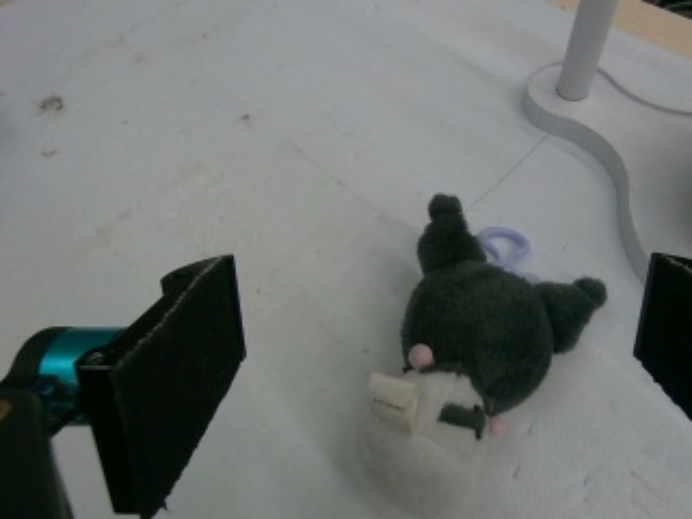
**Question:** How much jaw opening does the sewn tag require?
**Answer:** 0.6 inches

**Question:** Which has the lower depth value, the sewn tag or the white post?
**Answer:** The sewn tag

